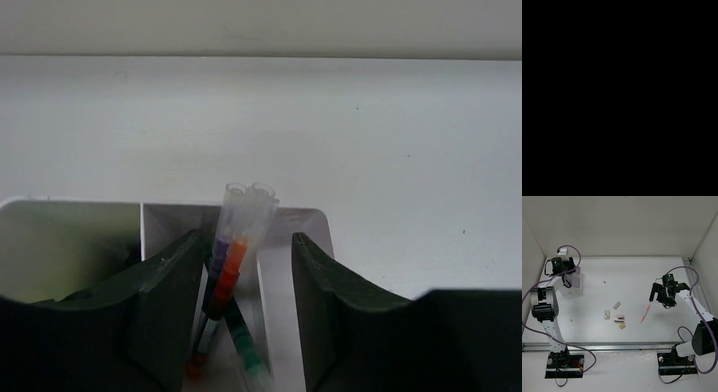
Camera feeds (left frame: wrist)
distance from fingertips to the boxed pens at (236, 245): 0.7 inches
